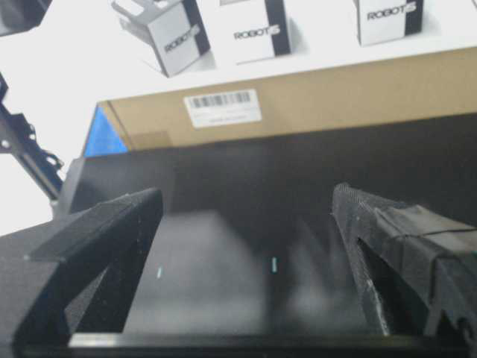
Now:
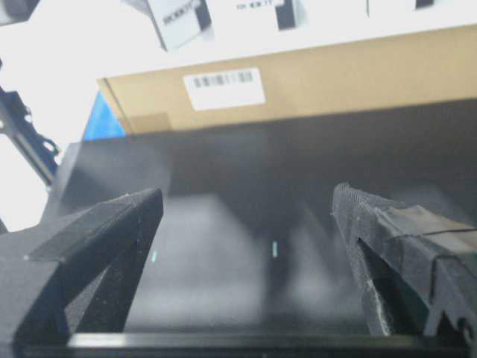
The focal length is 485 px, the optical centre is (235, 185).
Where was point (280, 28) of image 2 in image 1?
[276, 54]
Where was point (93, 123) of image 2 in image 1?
[94, 137]
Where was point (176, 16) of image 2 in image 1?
[176, 44]
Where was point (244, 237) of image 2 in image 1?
[244, 253]
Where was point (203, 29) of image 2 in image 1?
[202, 54]
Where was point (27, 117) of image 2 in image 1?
[31, 135]
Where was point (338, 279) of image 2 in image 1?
[334, 293]
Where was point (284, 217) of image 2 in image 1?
[282, 233]
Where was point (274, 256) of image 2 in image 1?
[274, 272]
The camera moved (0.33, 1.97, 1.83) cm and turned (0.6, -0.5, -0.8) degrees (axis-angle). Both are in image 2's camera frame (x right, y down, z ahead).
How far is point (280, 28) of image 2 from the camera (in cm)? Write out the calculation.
In image 1: (276, 54)
Lens distortion: small
With the camera's turn undone = (276, 54) rotated by (-0.6, 0.5, 0.8) degrees = (282, 60)
Parallax in y = 60 - 28 = 32 px
Pixels from centre = 60 - 185 = -125 px
Depth = (focal length * move down - pixels from centre * move ahead) / parallax = (485 * 1.97 - (-125) * 1.83) / 32 = (955.45 - (-228.75)) / 32 = 1184.2 / 32 = 37.0 cm
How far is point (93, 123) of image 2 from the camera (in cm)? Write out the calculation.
In image 1: (94, 137)
Lens distortion: small
With the camera's turn undone = (94, 137) rotated by (-0.6, 0.5, 0.8) degrees = (99, 140)
Parallax in y = 140 - 123 = 17 px
Pixels from centre = 140 - 185 = -45 px
Depth = (focal length * move down - pixels from centre * move ahead) / parallax = (485 * 1.97 - (-45) * 1.83) / 17 = (955.45 - (-82.35)) / 17 = 1037.8 / 17 = 61.0 cm
